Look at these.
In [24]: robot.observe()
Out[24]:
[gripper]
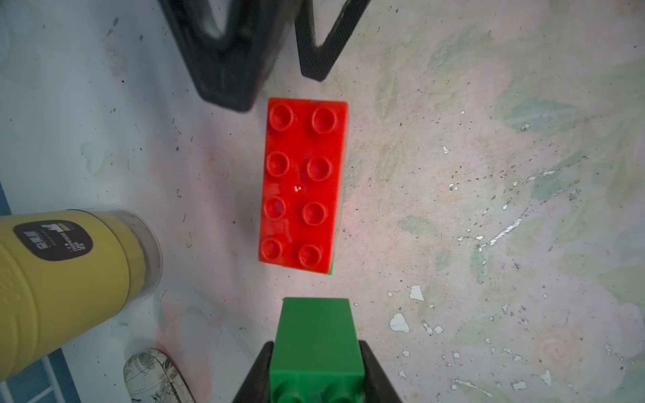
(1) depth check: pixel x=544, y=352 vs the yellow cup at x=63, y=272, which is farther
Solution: Pixel x=544, y=352 is farther.
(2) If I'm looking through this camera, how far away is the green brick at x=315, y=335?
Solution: Looks like 84 mm.
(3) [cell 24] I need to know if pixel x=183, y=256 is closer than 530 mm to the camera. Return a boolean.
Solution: true
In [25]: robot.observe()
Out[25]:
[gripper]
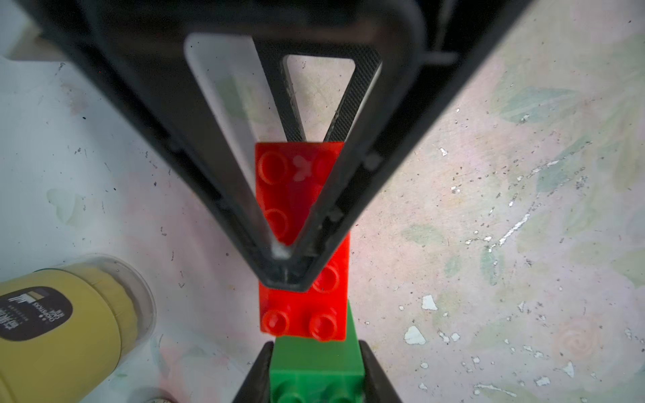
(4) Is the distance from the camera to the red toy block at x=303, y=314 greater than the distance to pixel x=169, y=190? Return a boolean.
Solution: false
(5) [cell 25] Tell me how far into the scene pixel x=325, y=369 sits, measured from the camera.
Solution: I'd say 71 mm.
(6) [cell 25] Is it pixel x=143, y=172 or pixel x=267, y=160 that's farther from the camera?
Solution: Probably pixel x=143, y=172.
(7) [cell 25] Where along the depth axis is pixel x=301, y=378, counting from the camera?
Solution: 71 mm.
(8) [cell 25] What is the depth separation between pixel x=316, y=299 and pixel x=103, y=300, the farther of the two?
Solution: Around 106 mm deeper.
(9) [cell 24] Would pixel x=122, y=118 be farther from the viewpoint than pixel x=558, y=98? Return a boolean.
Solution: true
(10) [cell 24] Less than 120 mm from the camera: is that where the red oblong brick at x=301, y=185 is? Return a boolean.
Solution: true
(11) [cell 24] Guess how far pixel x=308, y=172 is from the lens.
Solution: It's roughly 86 mm from the lens.
